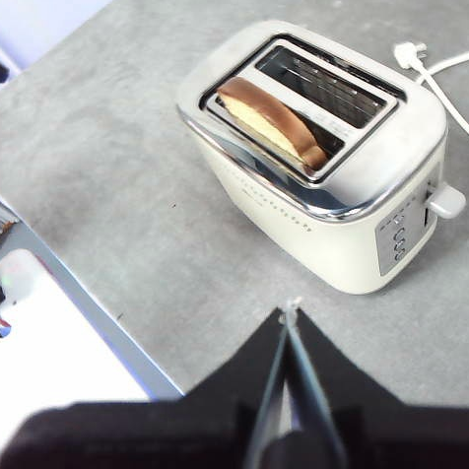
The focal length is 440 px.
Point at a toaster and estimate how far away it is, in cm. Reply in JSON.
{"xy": [355, 218], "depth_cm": 33.7}
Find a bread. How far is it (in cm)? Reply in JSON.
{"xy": [247, 101], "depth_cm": 34.6}
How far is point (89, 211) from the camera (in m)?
0.63
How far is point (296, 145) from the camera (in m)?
0.34
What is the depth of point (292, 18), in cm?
74.1
